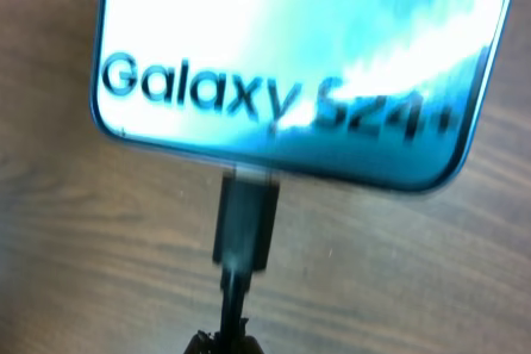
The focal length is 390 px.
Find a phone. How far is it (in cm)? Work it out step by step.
Position in the image: (322, 88)
Edges: (91, 95), (482, 95)
Size in the image = 482 - 91 = 391 px
Physical size ~ 7.3 cm
Depth = focal length * physical size / size in the image = 390 * 7.3 / 391 = 7.3 cm
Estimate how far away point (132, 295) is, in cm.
31.7
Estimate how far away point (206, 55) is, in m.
0.07
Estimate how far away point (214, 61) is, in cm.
7.2
